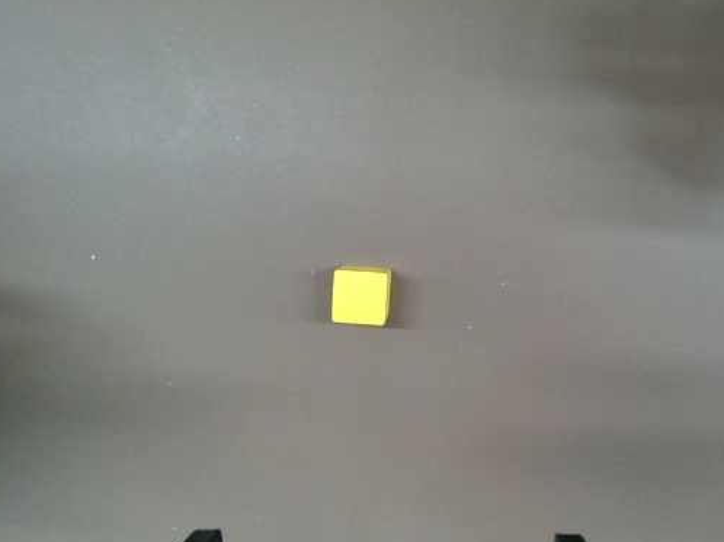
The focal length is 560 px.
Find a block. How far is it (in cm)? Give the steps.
Pixel: (361, 286)
Endpoints: (359, 324), (363, 268)
Apparent span = √((363 - 359)² + (324 - 268)²) = 56 px
Actual span ≈ 5.2 cm
Distance from the camera = focal length · actual span / apparent span = 560 · 5.2 / 56 = 52.0 cm
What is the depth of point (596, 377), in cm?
58.6
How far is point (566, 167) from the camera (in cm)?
53.8
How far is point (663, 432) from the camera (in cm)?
59.9
